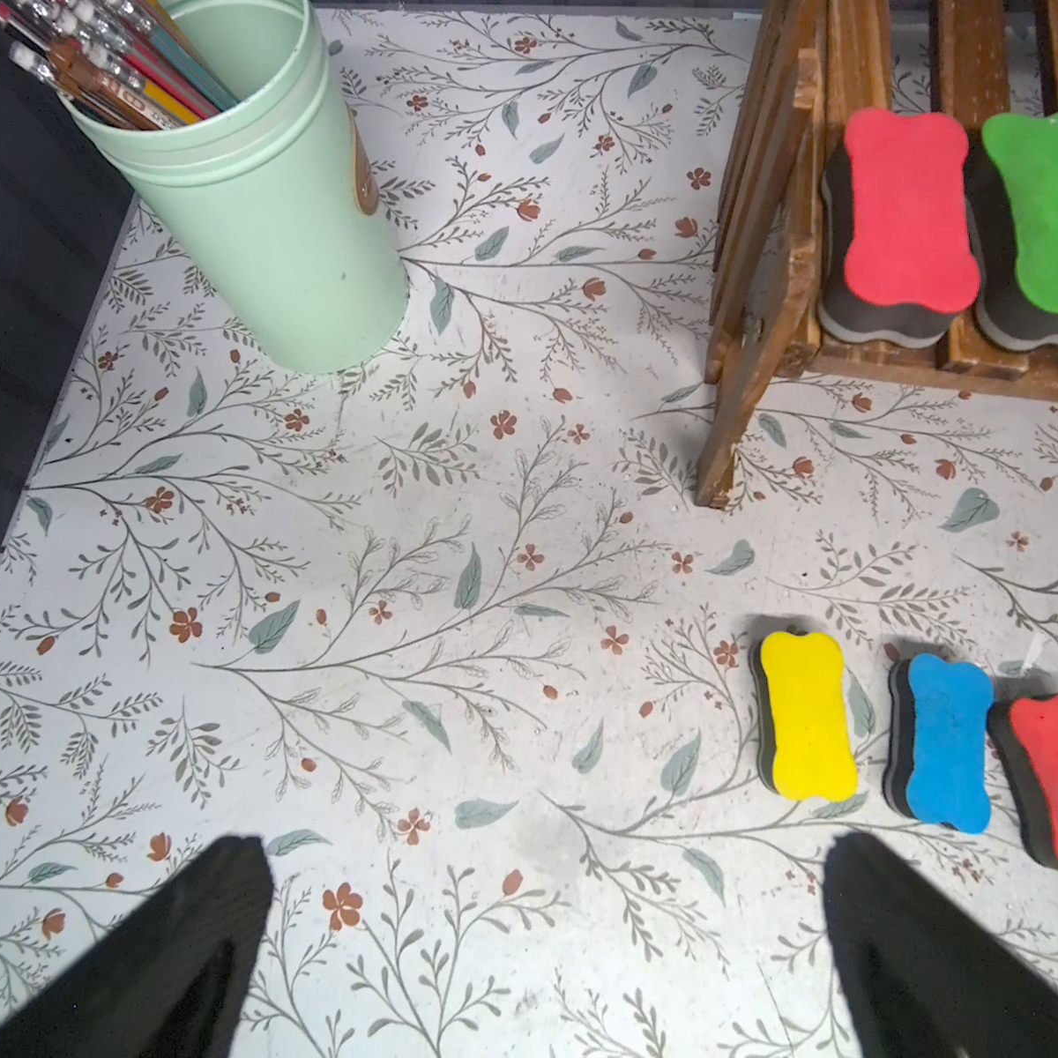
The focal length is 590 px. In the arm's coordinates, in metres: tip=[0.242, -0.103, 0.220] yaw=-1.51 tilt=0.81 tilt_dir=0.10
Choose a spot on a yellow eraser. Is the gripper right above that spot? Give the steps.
Yellow eraser: pixel (815, 769)
Where the gripper would land: (556, 790)
Gap right in the picture ≈ 0.120 m
Gap up in the picture ≈ 0.009 m
Picture right, in the arm's axes = (cos(yaw), sin(yaw)) = (cos(-1.51), sin(-1.51)) = (0.061, -0.998)
Picture up, in the arm's axes = (-sin(yaw), cos(yaw)) = (0.998, 0.061)
Move = gap right · picture right + gap up · picture up = 0.120 · (0.061, -0.998) + 0.009 · (0.998, 0.061) = (0.016, -0.119) m
Target = tip + move = (0.242, -0.103) + (0.016, -0.119) = (0.258, -0.222) m
Distance to move = √(0.016² + (-0.119)²) = 0.120 m
Lined up (within 0.02 m)? 0.120 ≥ 0.02, so no
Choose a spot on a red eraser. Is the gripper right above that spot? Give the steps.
Red eraser: pixel (910, 262)
Where the gripper would land: (556, 790)
Gap right in the picture ≈ 0.108 m
Gap up in the picture ≈ 0.141 m
Picture right, in the arm's axes = (cos(yaw), sin(yaw)) = (cos(-1.51), sin(-1.51)) = (0.061, -0.998)
Picture up, in the arm's axes = (-sin(yaw), cos(yaw)) = (0.998, 0.061)
Move = gap right · picture right + gap up · picture up = 0.108 · (0.061, -0.998) + 0.141 · (0.998, 0.061) = (0.147, -0.099) m
Target = tip + move = (0.242, -0.103) + (0.147, -0.099) = (0.389, -0.202) m
Distance to move = √(0.147² + (-0.099)²) = 0.177 m
Lined up (within 0.02 m)? 0.177 ≥ 0.02, so no
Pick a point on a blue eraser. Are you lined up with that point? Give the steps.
Blue eraser: pixel (951, 692)
Where the gripper would land: (556, 790)
Gap right in the picture ≈ 0.187 m
Gap up in the picture ≈ 0.040 m
Picture right, in the arm's axes = (cos(yaw), sin(yaw)) = (cos(-1.51), sin(-1.51)) = (0.061, -0.998)
Picture up, in the arm's axes = (-sin(yaw), cos(yaw)) = (0.998, 0.061)
Move = gap right · picture right + gap up · picture up = 0.187 · (0.061, -0.998) + 0.040 · (0.998, 0.061) = (0.051, -0.184) m
Target = tip + move = (0.242, -0.103) + (0.051, -0.184) = (0.293, -0.287) m
Distance to move = √(0.051² + (-0.184)²) = 0.191 m
Lined up (within 0.02 m)? 0.191 ≥ 0.02, so no
